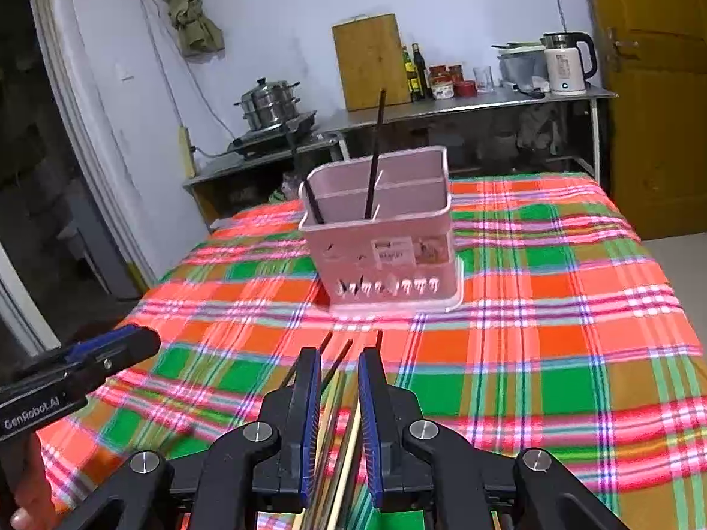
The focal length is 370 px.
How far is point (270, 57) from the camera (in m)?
1.634
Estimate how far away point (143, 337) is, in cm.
20.2
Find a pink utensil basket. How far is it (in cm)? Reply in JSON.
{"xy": [393, 263], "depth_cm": 35.1}
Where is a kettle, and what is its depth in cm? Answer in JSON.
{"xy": [563, 57], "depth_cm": 96.6}
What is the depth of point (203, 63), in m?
1.689
